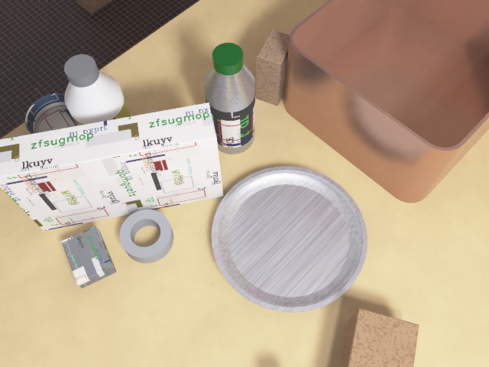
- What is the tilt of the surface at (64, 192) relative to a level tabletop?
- 90 deg
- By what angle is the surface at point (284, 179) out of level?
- 23 deg
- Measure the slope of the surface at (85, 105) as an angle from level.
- 60 deg
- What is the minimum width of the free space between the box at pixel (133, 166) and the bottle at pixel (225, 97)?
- 2 centimeters
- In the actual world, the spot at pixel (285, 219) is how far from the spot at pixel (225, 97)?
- 15 centimeters
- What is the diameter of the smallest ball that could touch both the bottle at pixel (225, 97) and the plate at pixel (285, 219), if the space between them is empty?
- 4 centimeters
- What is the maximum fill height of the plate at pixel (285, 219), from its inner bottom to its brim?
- 1 centimeter
